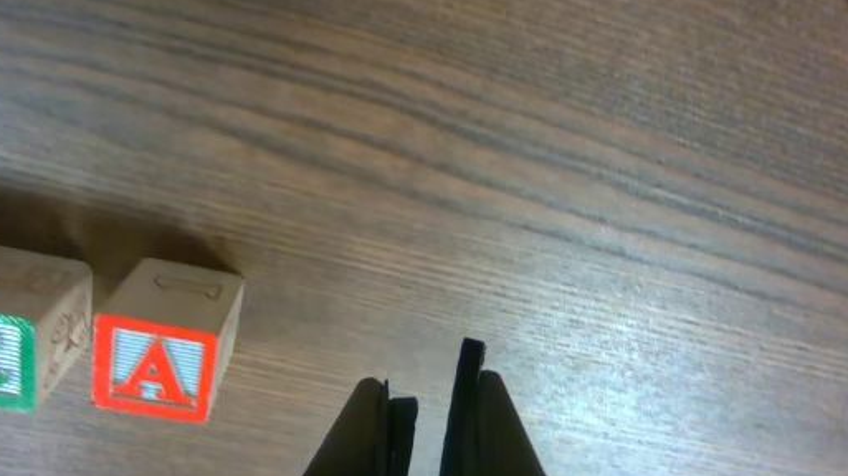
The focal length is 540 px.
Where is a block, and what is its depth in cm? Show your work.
Position in the image: (166, 321)
Edge pixels: (149, 415), (177, 262)
Apparent size = sqrt((177 - 149)**2 + (415 - 262)**2) = 156 px
Physical size ~ 4.2 cm
Depth = focal length * physical size / apparent size = 540 * 4.2 / 156 = 14.5 cm
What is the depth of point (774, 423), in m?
0.194
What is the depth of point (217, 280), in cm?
15.5
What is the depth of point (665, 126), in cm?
14.9
